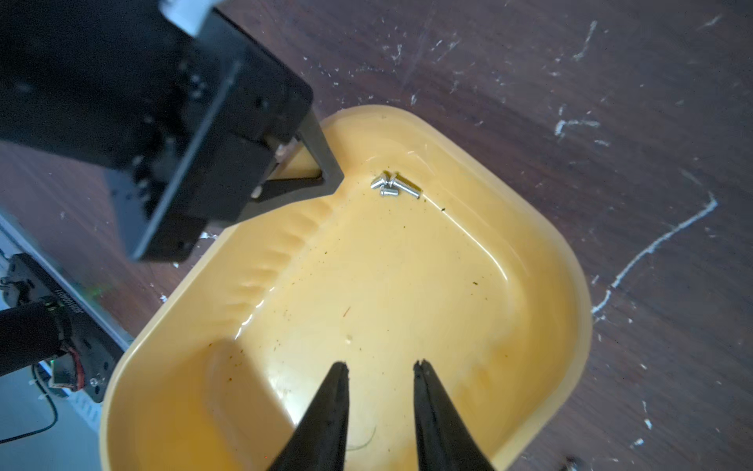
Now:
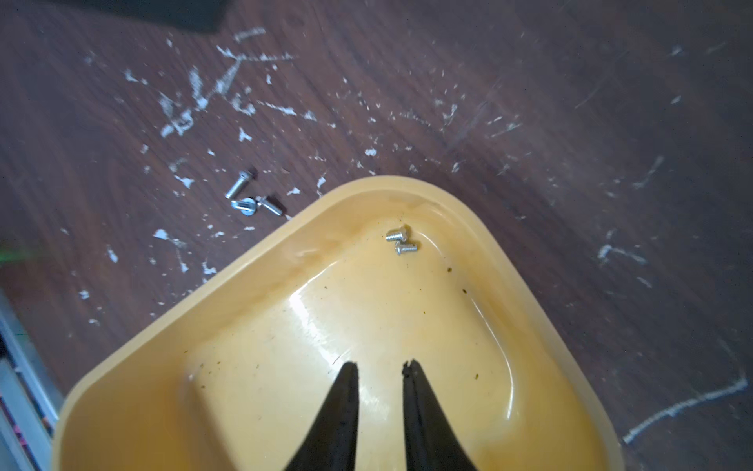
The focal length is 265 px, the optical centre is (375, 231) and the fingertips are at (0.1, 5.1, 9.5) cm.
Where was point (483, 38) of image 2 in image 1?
out of view
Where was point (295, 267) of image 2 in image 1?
[294, 239]
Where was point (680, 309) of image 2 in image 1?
[640, 156]
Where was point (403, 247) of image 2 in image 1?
[386, 191]
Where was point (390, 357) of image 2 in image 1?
[391, 294]
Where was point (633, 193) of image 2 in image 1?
[575, 65]
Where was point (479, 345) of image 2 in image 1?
[465, 258]
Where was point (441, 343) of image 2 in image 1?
[434, 267]
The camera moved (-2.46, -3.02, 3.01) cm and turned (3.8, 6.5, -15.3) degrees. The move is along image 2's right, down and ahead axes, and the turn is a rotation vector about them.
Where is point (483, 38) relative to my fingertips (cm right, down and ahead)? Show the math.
Same point in image 1: out of view, so can't triangulate
Depth: about 16.6 cm
Right of the camera: about 6.8 cm
Down from the camera: about -11.3 cm
From the fingertips = (right, down, depth) - fingertips = (6.8, -11.3, 16.6) - (0.1, 5.1, 9.5) = (6.7, -16.4, 7.1) cm
Between the fingers? no
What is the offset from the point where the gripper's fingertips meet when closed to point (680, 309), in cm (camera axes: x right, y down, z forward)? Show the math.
Same point in image 1: (640, 156)
Lens distortion: small
Corrected for the turn = (640, 156) rotated by (-3.8, -6.5, 15.3) degrees = (591, 242)
Parallax in x = 591 - 680 = -89 px
Pixels from centre = 591 - 375 = 216 px
Depth = (focal length * move right - pixels from centre * move ahead) / parallax = (265 * (-2.46) - 216 * 3.01) / (-89) = (-651.9 - 650.16) / (-89) = -1302.06 / (-89) = 14.6 cm
Right of the camera: about 16.9 cm
Down from the camera: about 4.1 cm
From the fingertips = (right, down, depth) - fingertips = (16.9, 4.1, 14.6) - (0.1, 5.1, 9.5) = (16.8, -1.0, 5.1) cm
Between the fingers? no
